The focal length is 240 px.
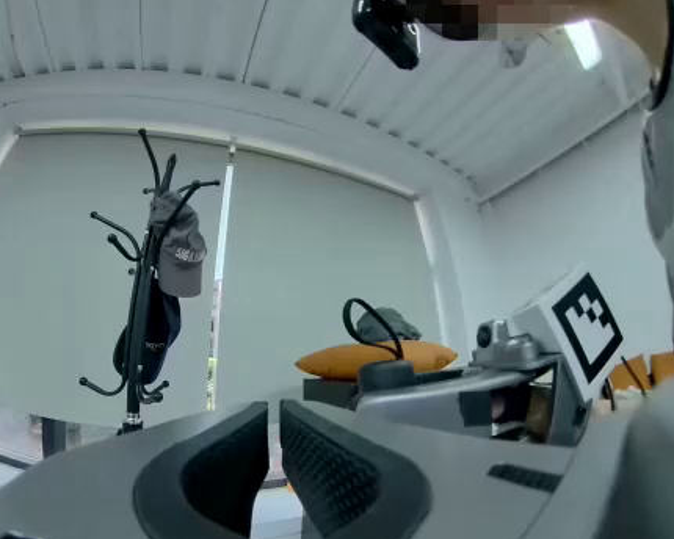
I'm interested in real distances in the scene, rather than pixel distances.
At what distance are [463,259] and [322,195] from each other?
140.6 cm

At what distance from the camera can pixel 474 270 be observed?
2238 mm

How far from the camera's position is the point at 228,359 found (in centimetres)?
101.8

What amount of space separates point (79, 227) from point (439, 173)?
2999 millimetres

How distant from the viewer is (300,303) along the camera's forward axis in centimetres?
134.7

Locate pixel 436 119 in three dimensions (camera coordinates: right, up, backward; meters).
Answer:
(0.934, 1.320, -1.972)

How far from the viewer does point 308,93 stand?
1.618 m

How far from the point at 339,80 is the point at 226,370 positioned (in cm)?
206.8

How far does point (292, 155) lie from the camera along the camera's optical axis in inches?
66.79

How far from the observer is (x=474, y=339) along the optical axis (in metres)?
1.892

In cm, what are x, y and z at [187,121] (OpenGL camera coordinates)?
(-93.6, 103.9, -125.4)

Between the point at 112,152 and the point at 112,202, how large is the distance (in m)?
0.435

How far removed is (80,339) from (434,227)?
2.697 m

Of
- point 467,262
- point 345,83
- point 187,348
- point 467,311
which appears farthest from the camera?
point 467,262

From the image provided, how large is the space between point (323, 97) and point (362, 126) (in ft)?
1.373

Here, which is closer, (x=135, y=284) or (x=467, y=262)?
(x=135, y=284)

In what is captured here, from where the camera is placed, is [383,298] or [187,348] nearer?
[187,348]

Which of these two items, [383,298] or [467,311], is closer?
[383,298]

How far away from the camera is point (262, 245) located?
135.0cm

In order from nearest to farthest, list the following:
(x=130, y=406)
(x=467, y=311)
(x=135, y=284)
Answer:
(x=130, y=406) → (x=135, y=284) → (x=467, y=311)

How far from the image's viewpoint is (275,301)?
4.159 feet

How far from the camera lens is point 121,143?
106.7 cm

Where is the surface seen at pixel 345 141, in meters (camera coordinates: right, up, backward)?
(0.102, 1.025, -1.840)
